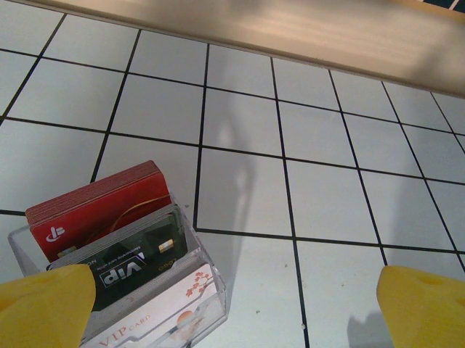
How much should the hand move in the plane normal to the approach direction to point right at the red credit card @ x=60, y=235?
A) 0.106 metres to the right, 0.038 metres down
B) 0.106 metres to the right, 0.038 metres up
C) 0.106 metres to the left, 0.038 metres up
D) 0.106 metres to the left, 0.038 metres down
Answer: D
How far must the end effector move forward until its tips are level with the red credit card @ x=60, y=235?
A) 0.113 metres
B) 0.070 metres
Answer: B
